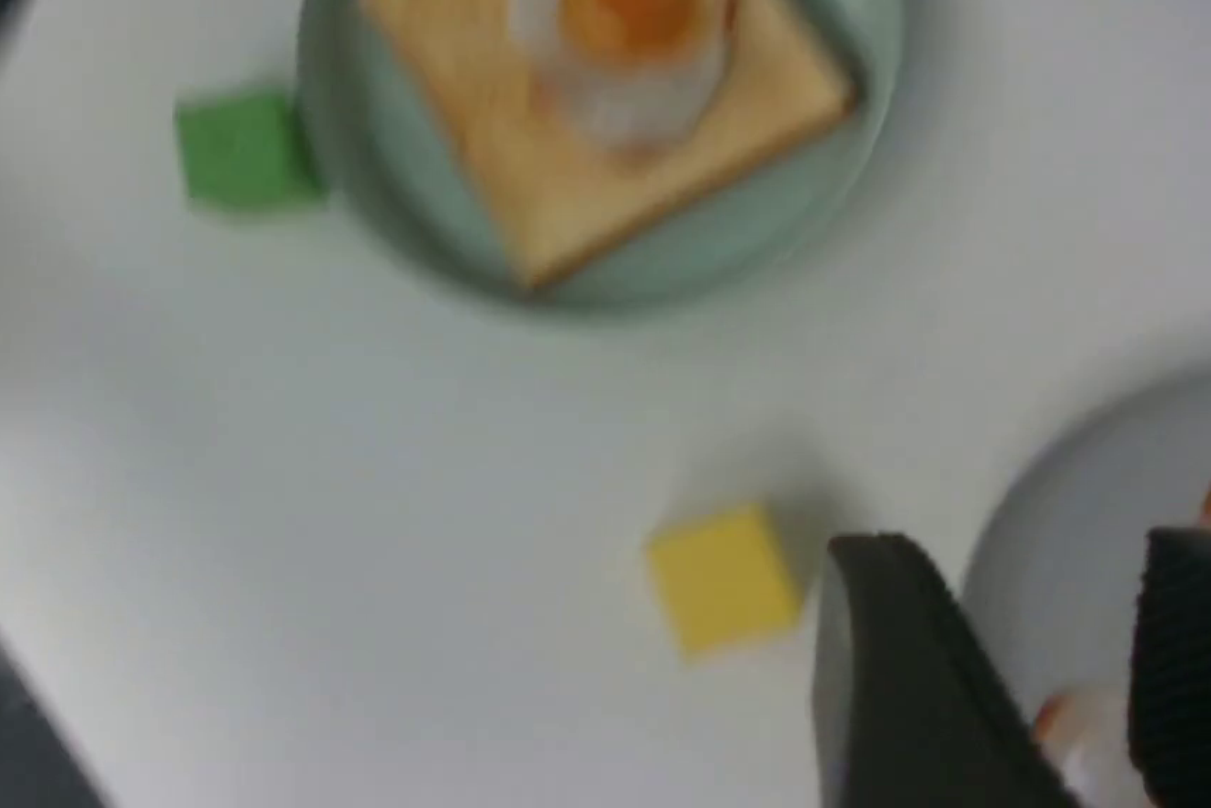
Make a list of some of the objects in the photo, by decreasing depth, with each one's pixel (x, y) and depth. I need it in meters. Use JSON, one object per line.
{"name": "green cube", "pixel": [249, 151], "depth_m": 0.395}
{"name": "fried egg", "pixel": [1081, 731], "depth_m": 0.353}
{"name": "yellow cube", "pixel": [724, 579], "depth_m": 0.349}

